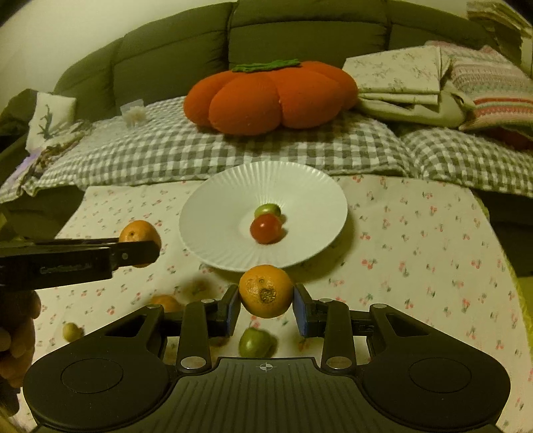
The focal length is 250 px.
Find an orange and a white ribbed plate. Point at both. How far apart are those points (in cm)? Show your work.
Orange: pixel (265, 287), depth ≈ 12.8 cm
White ribbed plate: pixel (217, 214), depth ≈ 33.8 cm
Gap across the image ≈ 8.6 cm
Depth gap = 33.8 − 12.8 = 21.0 cm
Distance = √(gap across the image² + depth gap²) = √(8.6² + 21.0²) = 22.7 cm
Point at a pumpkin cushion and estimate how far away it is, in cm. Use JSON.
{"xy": [249, 100], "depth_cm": 36.6}
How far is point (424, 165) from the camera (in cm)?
38.1
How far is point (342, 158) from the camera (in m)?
0.39
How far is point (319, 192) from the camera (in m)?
0.33
